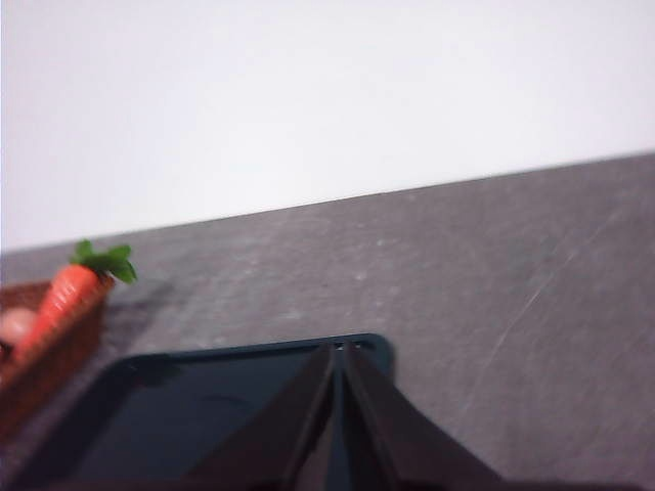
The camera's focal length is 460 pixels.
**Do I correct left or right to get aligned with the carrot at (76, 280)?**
Left.

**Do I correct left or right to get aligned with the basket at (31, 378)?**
Left.

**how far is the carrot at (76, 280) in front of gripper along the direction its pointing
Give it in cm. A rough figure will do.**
31 cm.

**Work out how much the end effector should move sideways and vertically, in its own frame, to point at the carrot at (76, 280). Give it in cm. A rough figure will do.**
Left 26 cm, then down 13 cm.

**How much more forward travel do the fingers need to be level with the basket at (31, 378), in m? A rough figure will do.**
0.21 m.

